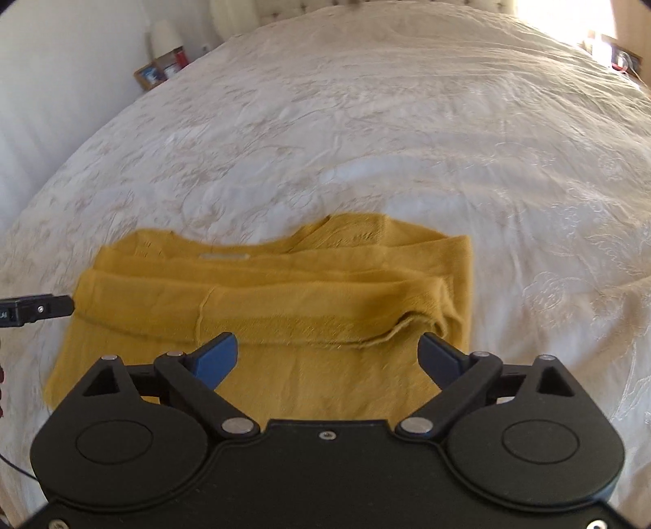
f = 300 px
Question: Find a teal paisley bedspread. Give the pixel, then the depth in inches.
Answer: Not found

Question: Where in the image do you see the embroidered bedspread, and how far from the camera (in inches)?
Answer: (x=407, y=121), 15.0 in

